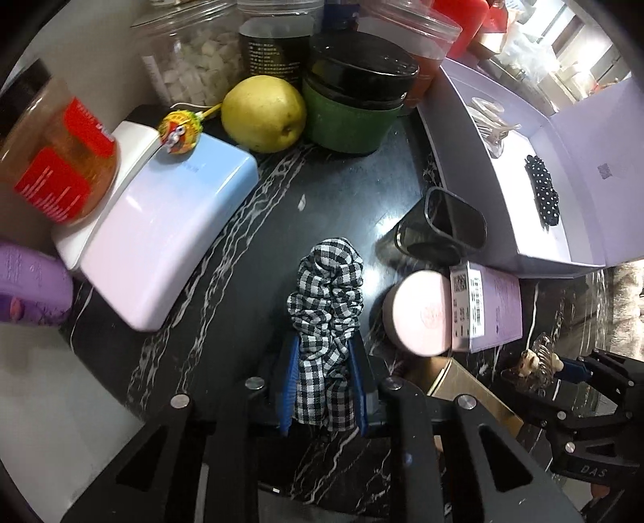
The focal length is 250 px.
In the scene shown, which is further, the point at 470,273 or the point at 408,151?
the point at 408,151

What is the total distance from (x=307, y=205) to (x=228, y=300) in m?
0.08

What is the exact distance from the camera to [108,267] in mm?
102

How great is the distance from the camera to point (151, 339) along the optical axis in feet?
0.41

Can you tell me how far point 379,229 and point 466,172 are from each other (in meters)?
0.08

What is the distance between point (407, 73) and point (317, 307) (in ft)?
0.47

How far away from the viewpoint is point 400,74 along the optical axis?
102 mm

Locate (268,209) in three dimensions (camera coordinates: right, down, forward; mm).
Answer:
(-35, -41, 155)

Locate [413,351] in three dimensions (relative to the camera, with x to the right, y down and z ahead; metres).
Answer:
(0.050, 0.044, 0.125)

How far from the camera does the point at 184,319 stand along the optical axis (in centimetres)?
13.2

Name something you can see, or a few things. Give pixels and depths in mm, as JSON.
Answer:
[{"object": "yellow lollipop", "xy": [179, 126], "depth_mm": 99}]

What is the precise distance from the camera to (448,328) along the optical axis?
12.9cm

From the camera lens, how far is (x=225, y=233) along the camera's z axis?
148 millimetres

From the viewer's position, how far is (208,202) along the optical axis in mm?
119

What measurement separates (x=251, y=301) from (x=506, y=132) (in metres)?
0.28

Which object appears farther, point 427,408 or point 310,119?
point 310,119

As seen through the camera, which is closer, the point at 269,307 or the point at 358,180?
the point at 269,307

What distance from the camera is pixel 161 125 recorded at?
99 millimetres
